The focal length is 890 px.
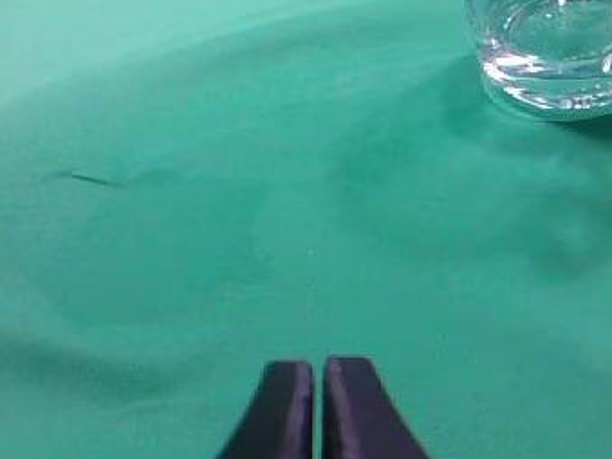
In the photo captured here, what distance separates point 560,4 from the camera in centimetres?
31.3

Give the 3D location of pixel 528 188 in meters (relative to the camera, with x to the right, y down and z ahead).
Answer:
(0.082, -0.015, 0.328)

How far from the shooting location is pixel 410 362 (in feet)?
0.93

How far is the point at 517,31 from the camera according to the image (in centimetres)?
33.0

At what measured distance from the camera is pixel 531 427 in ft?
0.85

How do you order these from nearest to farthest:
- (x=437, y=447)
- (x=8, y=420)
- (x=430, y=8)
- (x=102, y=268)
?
(x=437, y=447) → (x=8, y=420) → (x=102, y=268) → (x=430, y=8)

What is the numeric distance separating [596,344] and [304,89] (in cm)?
18.4

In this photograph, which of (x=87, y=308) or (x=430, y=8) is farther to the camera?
(x=430, y=8)

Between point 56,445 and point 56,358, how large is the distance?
0.04 m

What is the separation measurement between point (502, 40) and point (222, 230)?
0.426 ft

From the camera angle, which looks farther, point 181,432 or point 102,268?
point 102,268

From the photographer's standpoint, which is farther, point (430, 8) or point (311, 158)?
point (430, 8)

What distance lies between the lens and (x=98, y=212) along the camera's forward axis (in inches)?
14.57

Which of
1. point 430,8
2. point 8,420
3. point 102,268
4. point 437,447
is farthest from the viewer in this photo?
point 430,8

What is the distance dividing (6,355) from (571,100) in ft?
0.76

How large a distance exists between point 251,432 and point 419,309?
0.681 feet

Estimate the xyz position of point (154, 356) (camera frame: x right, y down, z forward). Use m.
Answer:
(-0.052, 0.044, 0.309)

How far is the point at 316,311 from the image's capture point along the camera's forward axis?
30.8 cm

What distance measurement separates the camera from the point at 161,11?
1.565ft

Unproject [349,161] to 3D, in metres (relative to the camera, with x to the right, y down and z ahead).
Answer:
(0.018, -0.028, 0.361)

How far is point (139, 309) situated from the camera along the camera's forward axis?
0.33 m

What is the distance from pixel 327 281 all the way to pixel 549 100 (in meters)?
0.11

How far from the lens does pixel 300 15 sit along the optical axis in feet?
1.46
